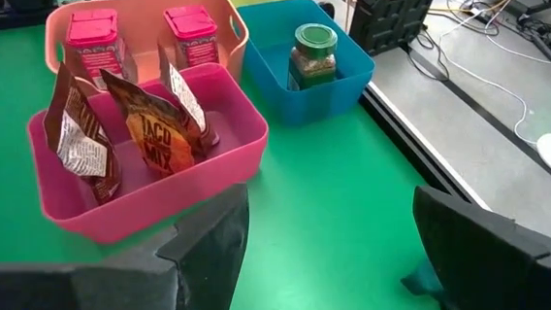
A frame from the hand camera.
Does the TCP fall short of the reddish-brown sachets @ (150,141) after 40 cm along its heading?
no
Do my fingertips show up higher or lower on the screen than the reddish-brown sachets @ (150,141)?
lower
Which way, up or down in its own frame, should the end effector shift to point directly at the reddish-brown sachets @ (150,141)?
down
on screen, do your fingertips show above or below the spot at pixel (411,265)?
above
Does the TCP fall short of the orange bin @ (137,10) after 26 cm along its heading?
yes
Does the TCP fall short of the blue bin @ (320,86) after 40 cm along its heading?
no
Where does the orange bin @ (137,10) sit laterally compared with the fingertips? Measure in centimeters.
left: 23.0 cm
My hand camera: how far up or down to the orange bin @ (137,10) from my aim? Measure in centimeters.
up: 7.4 cm
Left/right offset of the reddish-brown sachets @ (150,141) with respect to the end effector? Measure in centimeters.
left: 14.7 cm
